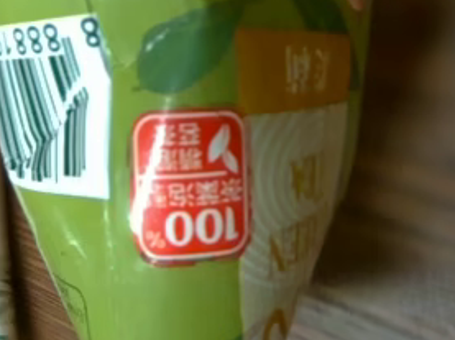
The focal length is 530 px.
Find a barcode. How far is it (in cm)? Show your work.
Position in the image: (48, 89)
Edges: (36, 23), (64, 193)
Span in the image = √((64 - 36)² + (193 - 23)²) = 172 px
Real span ≈ 2.0 cm
Distance = focal length × real span / span in the image = 530 × 2.0 / 172 = 6.2 cm
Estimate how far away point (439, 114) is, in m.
0.119
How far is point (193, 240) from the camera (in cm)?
6.1
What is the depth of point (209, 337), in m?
0.064
